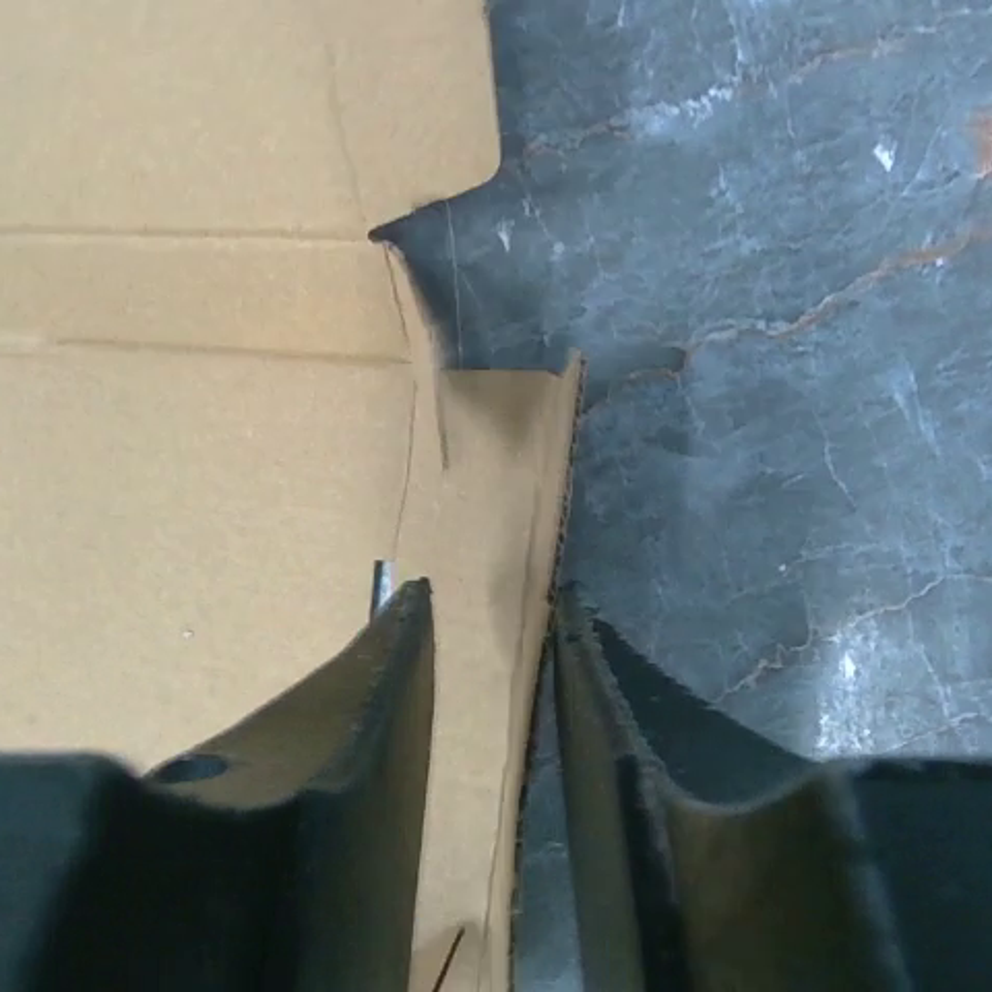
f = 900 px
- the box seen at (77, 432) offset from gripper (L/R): 3.8 in left
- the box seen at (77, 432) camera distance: 8.0 in
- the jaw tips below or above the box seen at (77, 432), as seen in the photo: below
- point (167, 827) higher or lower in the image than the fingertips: lower
